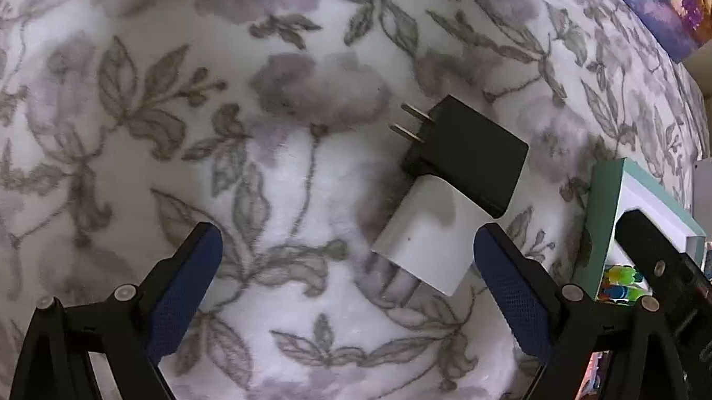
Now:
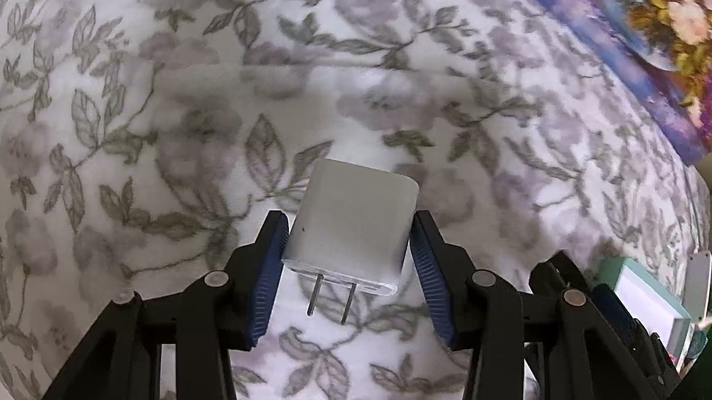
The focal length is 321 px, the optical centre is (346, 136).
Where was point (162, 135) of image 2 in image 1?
[30, 87]
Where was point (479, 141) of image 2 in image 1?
[389, 16]
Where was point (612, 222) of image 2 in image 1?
[599, 117]
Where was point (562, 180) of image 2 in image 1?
[521, 62]
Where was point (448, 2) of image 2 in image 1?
out of view
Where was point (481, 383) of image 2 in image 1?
on the gripper
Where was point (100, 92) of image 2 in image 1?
out of view
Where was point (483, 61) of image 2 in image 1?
out of view
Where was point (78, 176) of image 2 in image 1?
out of view
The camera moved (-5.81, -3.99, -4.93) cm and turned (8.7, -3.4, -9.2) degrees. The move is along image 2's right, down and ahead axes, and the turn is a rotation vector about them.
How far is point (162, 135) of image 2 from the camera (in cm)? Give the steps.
In image 1: (30, 87)
Lens distortion: too large to triangulate
Estimated depth ≈ 18.7 cm
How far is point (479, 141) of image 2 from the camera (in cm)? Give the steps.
In image 1: (389, 16)
Lens distortion: too large to triangulate
Estimated depth ≈ 22.9 cm
